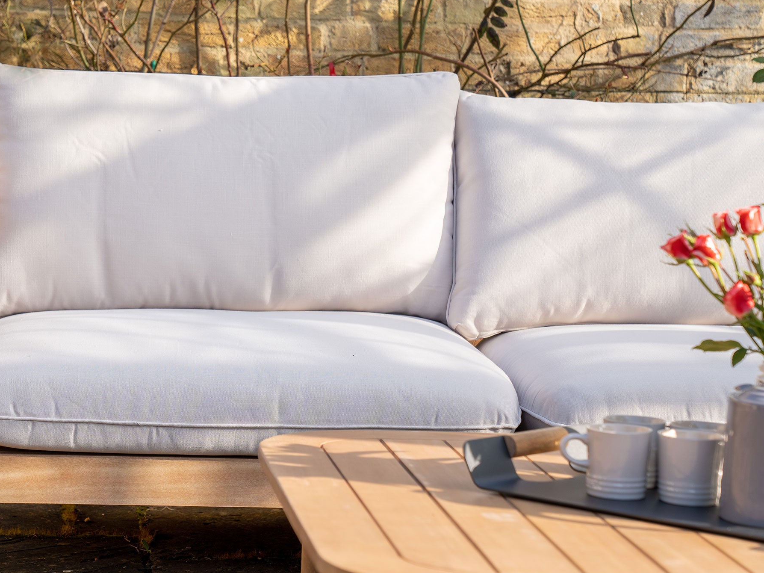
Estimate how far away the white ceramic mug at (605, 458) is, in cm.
455.9
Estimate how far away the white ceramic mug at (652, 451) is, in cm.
459.4
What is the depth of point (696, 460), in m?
4.546
